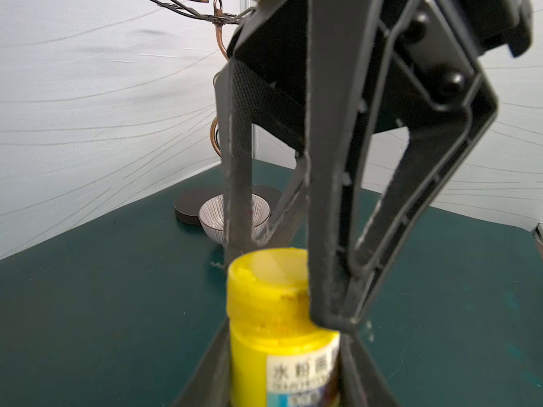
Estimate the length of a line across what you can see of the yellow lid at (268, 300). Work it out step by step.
Physical span: about 2.6 cm
Edges: (263, 250), (273, 336)
Span in the image = sqrt((273 - 263)^2 + (336 - 250)^2) = 87 px
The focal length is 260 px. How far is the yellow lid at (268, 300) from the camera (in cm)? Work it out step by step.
Distance from the camera = focal length * physical span / span in the image = 260 * 2.6 / 87 = 7.8 cm
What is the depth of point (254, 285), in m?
0.071
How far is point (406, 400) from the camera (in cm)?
24.6
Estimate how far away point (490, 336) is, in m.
0.307
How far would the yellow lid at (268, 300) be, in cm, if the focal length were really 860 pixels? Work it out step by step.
Distance from the camera = focal length * physical span / span in the image = 860 * 2.6 / 87 = 25.7 cm
